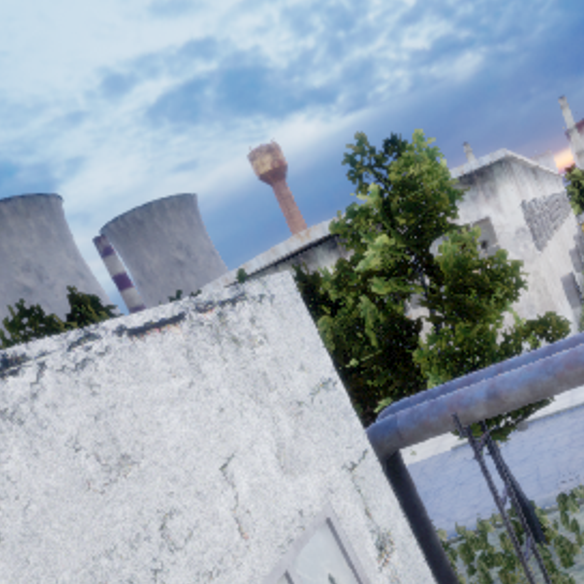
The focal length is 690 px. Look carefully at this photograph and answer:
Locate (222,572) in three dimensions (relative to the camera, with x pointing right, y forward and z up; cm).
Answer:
(-65, 617, -256)

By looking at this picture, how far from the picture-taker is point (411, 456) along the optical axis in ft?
94.3

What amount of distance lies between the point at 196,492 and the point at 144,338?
150 centimetres

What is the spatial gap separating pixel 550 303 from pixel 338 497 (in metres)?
24.2

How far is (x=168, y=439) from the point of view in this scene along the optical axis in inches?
254

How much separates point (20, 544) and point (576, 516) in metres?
14.6

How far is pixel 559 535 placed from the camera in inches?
569

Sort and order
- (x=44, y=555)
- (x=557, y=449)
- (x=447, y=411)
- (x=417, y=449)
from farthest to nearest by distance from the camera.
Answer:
1. (x=417, y=449)
2. (x=557, y=449)
3. (x=447, y=411)
4. (x=44, y=555)

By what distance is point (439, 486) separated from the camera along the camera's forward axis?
2309cm

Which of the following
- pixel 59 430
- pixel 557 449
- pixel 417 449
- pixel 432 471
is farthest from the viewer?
pixel 417 449

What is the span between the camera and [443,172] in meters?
14.5

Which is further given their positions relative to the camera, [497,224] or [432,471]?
[497,224]

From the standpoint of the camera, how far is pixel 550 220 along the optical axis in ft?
153

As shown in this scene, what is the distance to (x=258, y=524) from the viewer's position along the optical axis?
693 cm

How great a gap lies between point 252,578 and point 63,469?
7.17 ft

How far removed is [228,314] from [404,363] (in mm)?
7531

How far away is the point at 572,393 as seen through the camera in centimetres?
2665

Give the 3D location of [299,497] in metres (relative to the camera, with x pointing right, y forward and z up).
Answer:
(0.07, 7.78, -2.35)

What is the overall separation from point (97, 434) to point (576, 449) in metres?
18.3

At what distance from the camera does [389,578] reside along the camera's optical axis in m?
8.73

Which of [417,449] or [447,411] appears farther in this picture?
[417,449]

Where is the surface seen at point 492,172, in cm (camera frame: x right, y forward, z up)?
(874, 3035, 505)
